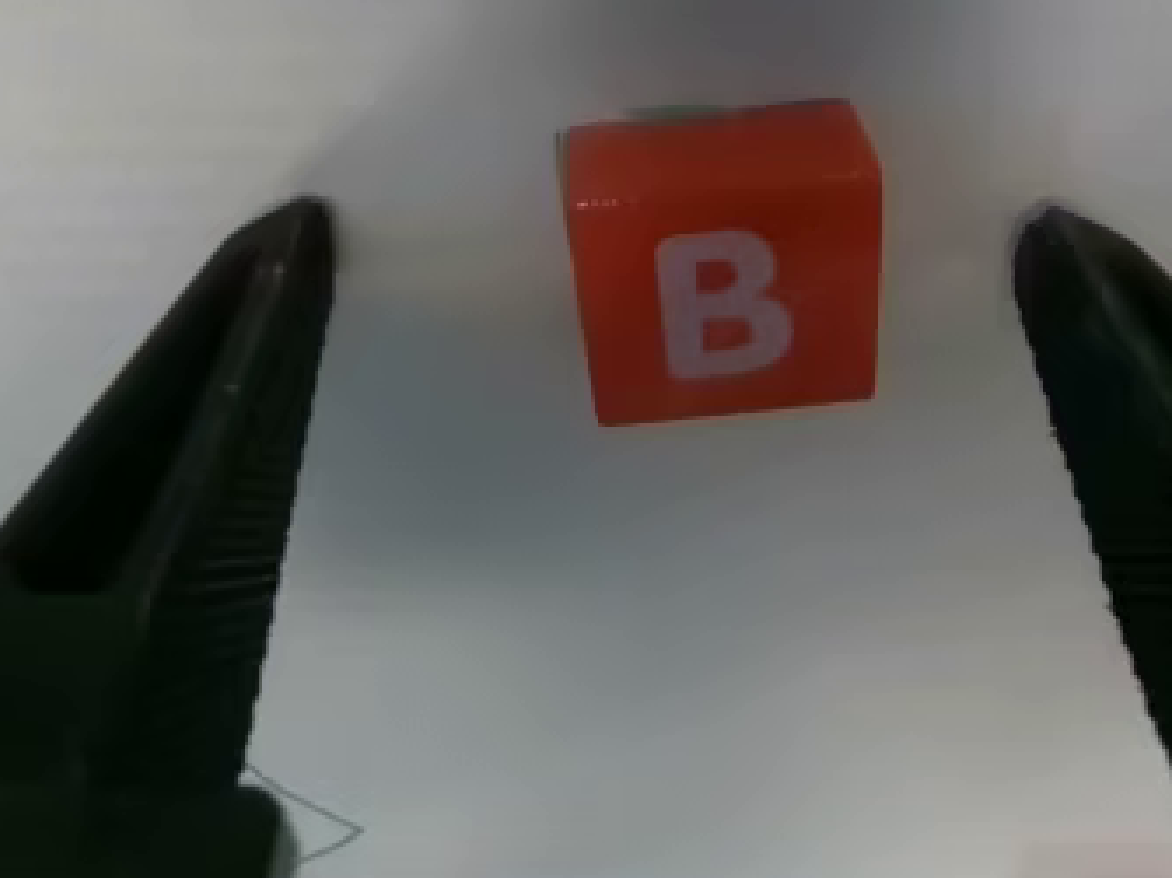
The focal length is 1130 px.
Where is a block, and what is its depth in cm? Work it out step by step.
Position in the image: (725, 222)
Edge pixels: (576, 278), (878, 246)
Size in pixels = sqrt((878 - 576)^2 + (278 - 246)^2) = 304 px
True size: about 2.9 cm
Depth = focal length * true size / size in pixels = 1130 * 2.9 / 304 = 10.8 cm
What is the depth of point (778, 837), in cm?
19.8
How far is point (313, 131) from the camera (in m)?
0.12
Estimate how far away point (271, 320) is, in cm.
10.1
